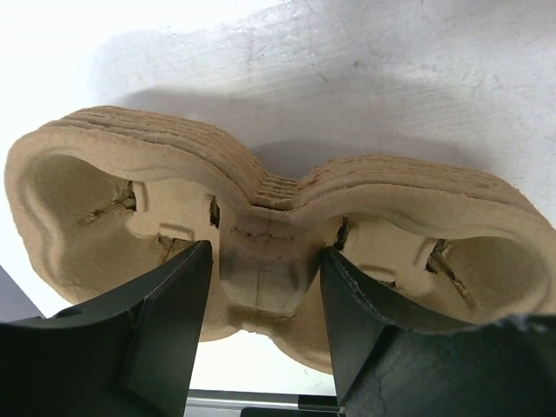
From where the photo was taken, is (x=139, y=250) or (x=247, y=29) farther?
(x=139, y=250)

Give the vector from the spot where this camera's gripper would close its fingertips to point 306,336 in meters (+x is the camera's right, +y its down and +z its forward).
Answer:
(0.019, 0.041, 0.011)

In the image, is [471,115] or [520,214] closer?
[520,214]

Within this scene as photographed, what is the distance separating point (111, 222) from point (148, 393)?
0.113m

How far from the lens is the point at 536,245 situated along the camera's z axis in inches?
4.20

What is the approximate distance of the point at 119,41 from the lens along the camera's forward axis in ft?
0.519

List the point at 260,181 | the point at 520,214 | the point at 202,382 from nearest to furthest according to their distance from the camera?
1. the point at 520,214
2. the point at 260,181
3. the point at 202,382

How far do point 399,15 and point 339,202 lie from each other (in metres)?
0.084

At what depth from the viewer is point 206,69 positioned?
0.522ft

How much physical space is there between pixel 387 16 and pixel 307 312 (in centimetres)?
13.3

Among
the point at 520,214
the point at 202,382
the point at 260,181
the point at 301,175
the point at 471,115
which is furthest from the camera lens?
the point at 202,382

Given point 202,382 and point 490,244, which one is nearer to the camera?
point 490,244

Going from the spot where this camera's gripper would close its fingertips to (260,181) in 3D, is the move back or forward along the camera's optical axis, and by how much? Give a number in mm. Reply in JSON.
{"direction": "back", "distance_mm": 19}

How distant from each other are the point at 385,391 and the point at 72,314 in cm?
6.6

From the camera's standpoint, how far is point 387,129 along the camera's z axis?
16.1 centimetres

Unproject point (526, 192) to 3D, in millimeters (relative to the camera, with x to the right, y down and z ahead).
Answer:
(123, -10, 166)

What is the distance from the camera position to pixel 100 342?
5.9 cm

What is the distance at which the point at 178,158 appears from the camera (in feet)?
0.364

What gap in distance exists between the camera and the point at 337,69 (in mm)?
149

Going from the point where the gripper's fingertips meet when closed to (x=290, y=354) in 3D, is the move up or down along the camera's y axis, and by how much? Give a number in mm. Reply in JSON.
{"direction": "down", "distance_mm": 49}

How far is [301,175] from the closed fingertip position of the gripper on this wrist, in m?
0.053

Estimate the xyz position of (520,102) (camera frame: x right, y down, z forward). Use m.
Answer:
(0.105, -0.047, 0.144)

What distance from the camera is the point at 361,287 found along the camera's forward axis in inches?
3.73

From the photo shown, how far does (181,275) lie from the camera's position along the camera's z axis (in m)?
0.105

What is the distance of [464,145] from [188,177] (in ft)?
0.416

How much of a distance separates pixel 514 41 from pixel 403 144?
57 millimetres

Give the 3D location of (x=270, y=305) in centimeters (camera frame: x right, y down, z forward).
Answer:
(-0.2, 3.9, 14.4)
